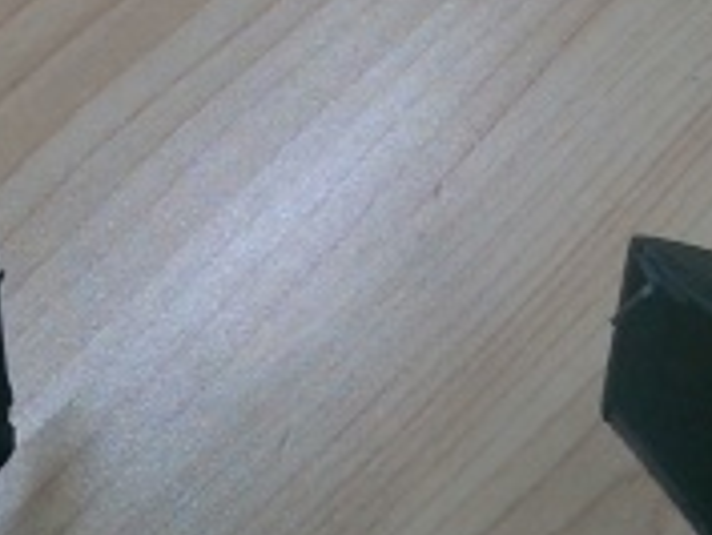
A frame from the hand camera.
[INFO] closer: point (2, 420) or point (436, 283): point (2, 420)
[INFO] closer: point (593, 122) or point (335, 424): point (335, 424)
[INFO] closer: point (356, 170) or point (82, 364): point (82, 364)
